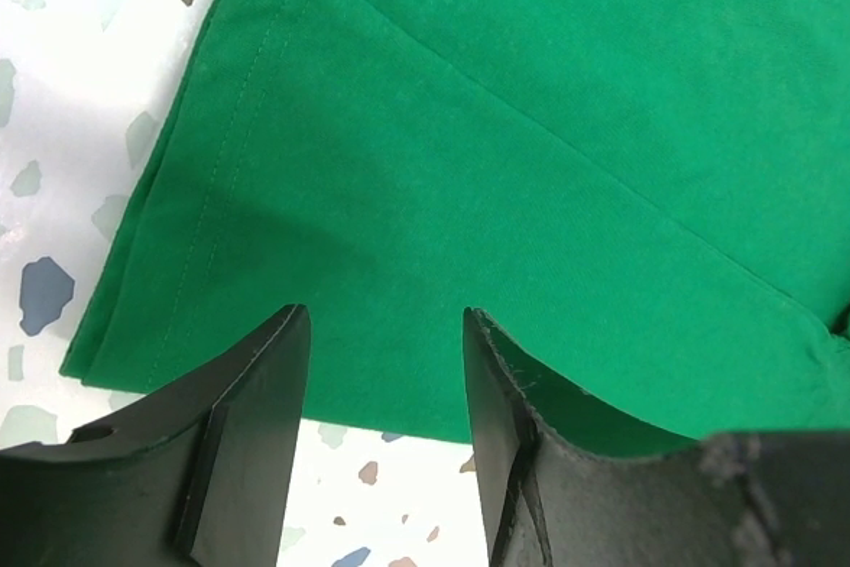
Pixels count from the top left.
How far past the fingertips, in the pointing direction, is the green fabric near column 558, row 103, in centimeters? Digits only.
8.8

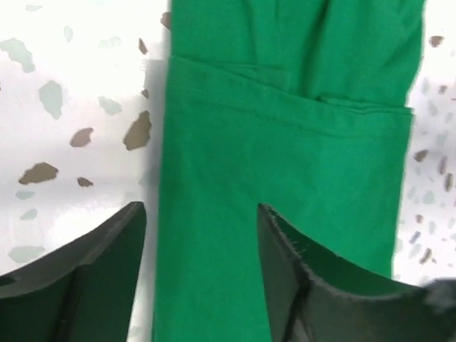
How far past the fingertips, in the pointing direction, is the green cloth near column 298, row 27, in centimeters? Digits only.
14.3

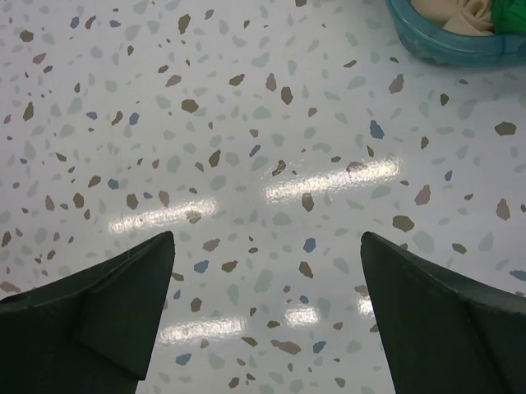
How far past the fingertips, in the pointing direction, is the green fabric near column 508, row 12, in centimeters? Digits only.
19.9

